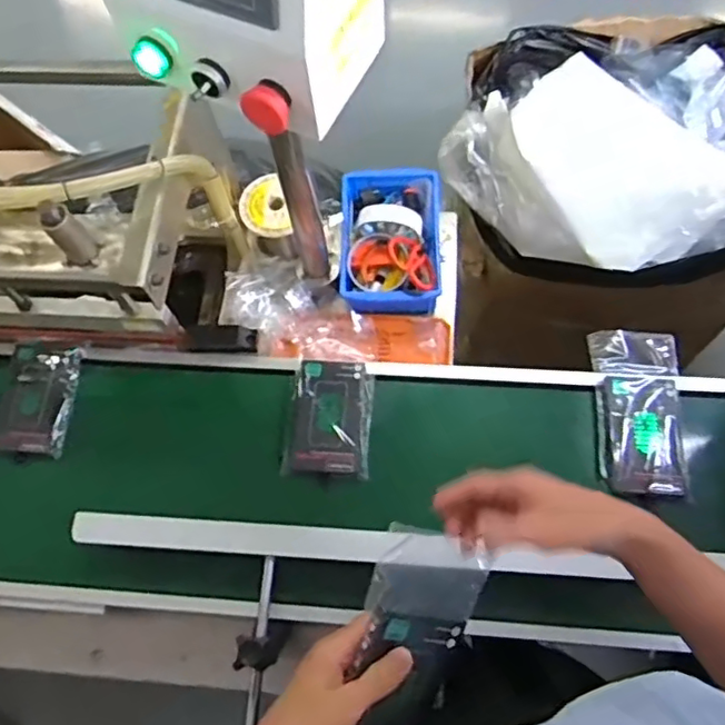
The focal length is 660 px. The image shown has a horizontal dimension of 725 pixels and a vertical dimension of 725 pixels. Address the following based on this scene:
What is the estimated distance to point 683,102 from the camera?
1.174 m

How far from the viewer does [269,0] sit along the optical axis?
0.429m

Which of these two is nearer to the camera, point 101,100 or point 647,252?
point 647,252

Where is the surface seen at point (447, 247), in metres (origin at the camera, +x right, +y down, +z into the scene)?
(0.120, -0.162, 0.931)

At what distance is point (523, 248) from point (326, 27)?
70.2 centimetres

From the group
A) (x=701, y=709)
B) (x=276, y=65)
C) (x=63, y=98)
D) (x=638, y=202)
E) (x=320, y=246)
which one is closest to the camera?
(x=701, y=709)

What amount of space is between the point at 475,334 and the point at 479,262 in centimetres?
16.8

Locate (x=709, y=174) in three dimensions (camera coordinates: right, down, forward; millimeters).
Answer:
(520, -282, 988)

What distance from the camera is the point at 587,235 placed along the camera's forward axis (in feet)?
3.420

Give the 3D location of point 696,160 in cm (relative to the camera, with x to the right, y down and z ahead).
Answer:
(51.0, -30.8, 100.8)

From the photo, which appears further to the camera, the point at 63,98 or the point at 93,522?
the point at 63,98

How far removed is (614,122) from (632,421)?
567mm

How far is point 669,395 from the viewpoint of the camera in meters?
0.734

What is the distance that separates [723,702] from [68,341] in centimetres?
74.8

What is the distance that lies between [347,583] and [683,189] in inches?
30.46

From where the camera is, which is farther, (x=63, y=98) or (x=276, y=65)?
(x=63, y=98)

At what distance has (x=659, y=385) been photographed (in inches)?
29.07

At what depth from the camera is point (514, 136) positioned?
1072 mm

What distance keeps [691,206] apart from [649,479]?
20.17 inches

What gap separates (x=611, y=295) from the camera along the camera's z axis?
1.073 metres

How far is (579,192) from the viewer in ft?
3.428

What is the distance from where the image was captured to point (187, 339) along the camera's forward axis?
81.3 centimetres

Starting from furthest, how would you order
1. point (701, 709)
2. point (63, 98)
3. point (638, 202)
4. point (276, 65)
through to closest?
point (63, 98) > point (638, 202) > point (276, 65) > point (701, 709)
